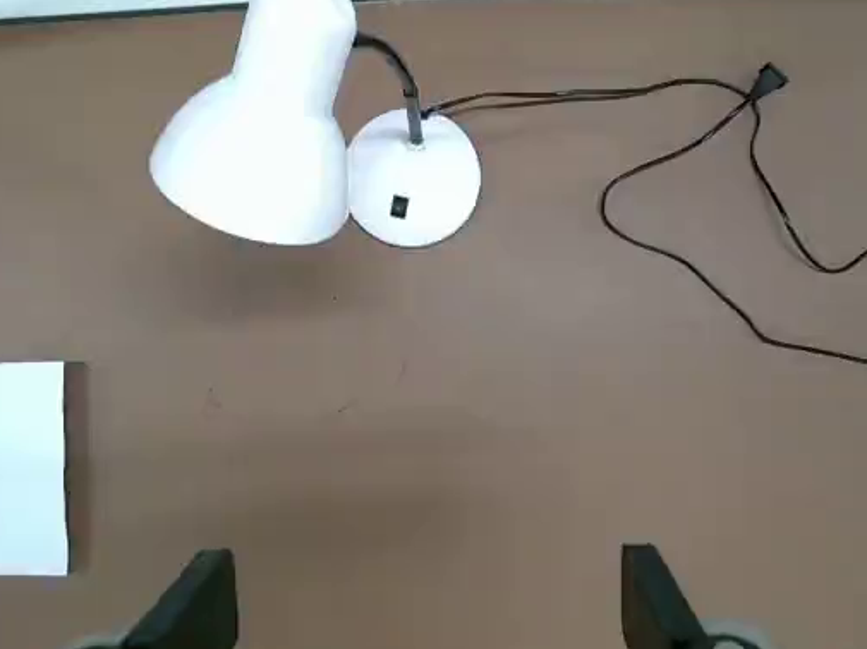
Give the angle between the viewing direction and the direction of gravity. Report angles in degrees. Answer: 4
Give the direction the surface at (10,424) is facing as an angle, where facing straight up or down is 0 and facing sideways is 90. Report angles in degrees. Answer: 1
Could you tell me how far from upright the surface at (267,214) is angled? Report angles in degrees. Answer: 55
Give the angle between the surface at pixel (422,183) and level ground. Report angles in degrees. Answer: 11
